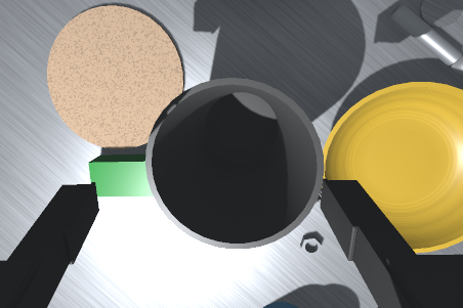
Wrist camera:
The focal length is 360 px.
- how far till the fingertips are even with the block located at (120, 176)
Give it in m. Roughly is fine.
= 0.11
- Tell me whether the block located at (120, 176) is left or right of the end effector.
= left
